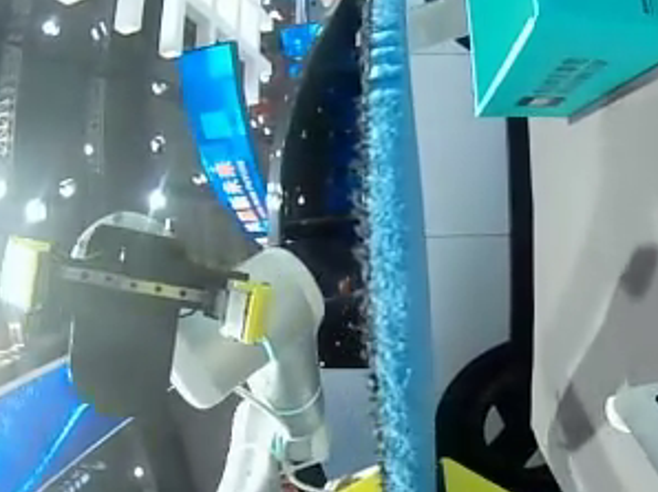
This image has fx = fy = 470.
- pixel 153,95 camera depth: 671 centimeters
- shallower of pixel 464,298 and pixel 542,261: Pixel 542,261
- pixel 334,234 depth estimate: 285 centimeters
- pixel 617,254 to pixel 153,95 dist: 737 centimeters
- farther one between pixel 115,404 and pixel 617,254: Pixel 617,254
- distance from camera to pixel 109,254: 26 centimeters
